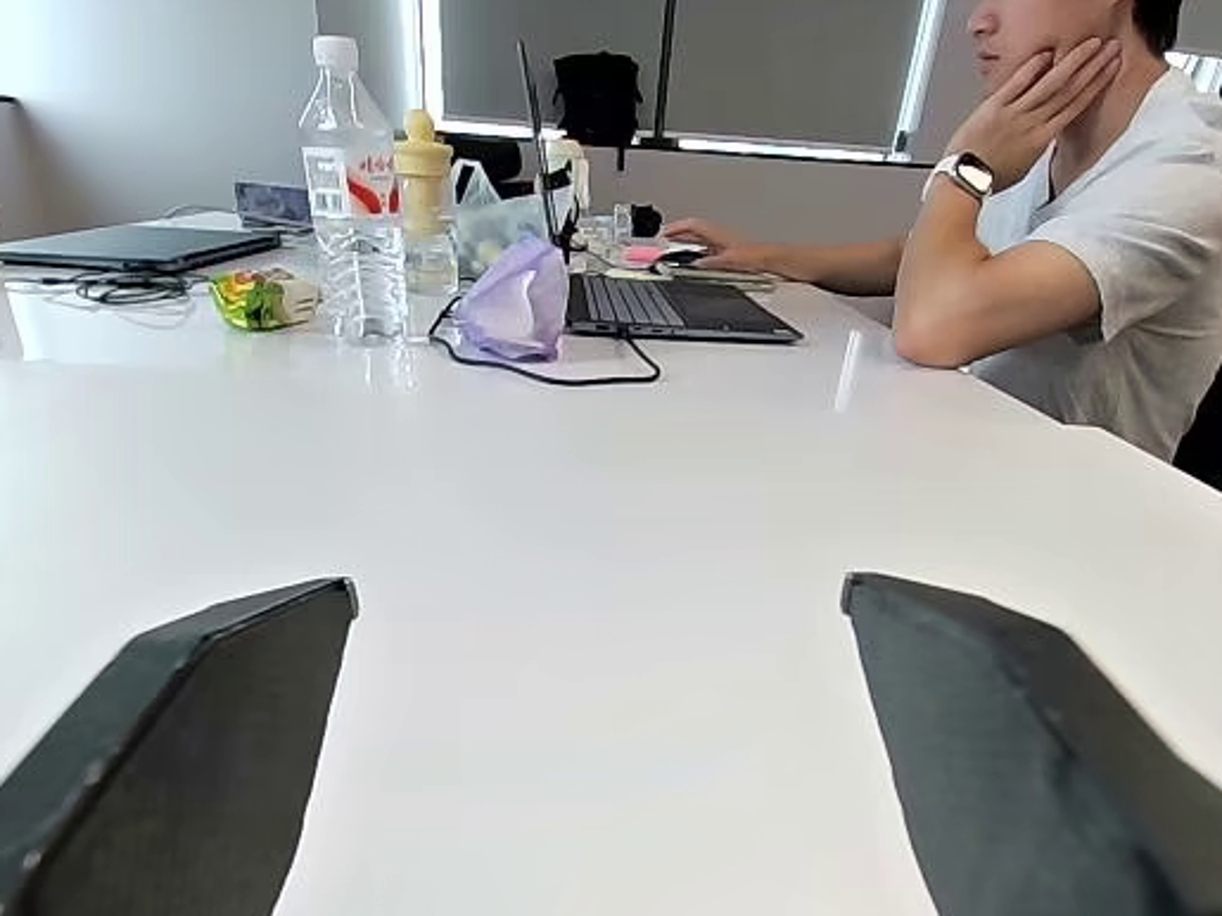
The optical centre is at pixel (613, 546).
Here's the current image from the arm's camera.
Where would the laptop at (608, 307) be in the camera's coordinate system (x right, y down, z forward)? Give x, y, z in inches. (0.0, -10.3, 30.9)
With the camera at the origin and axes x right, y down, z forward, what are the coordinates of the purple pouch in inches? (-3.3, -7.5, 23.3)
